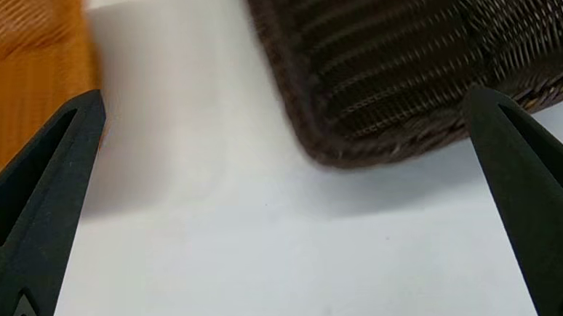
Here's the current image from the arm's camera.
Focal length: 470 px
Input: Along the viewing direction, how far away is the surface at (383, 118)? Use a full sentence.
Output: Relative to the camera, the surface at (383, 118) sits at a depth of 37.5 cm.
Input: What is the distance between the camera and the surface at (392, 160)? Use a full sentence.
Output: Measured from the camera, the surface at (392, 160) is 28.9 cm away.
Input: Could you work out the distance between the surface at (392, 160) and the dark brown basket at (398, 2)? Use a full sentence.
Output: Measured point to point, the surface at (392, 160) and the dark brown basket at (398, 2) are 16.9 cm apart.
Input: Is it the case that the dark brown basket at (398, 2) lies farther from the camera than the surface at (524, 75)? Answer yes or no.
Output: yes
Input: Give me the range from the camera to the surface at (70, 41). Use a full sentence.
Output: The range from the camera to the surface at (70, 41) is 35.2 cm.
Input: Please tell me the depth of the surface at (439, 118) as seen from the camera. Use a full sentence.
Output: From the lens, the surface at (439, 118) is about 29.0 cm away.
